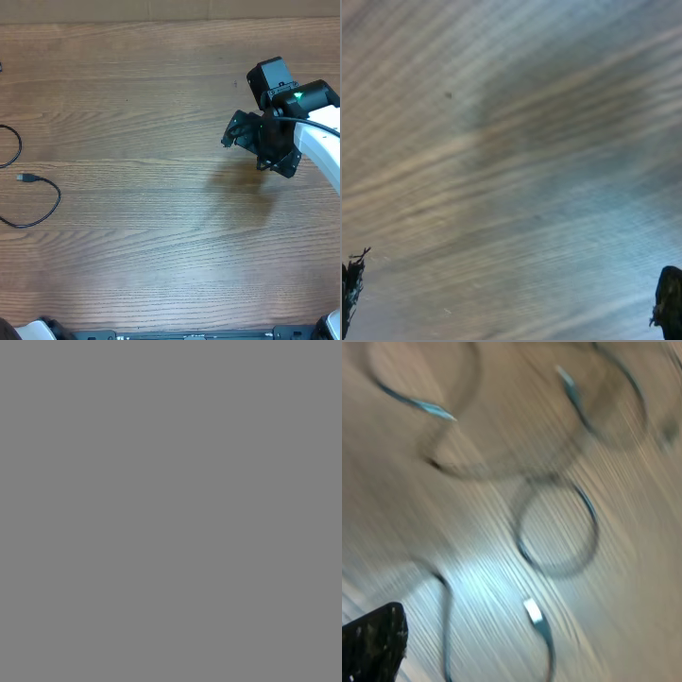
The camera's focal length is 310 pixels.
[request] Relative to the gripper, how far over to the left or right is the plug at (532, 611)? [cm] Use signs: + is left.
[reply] 3
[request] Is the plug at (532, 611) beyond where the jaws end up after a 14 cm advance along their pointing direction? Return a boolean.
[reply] True
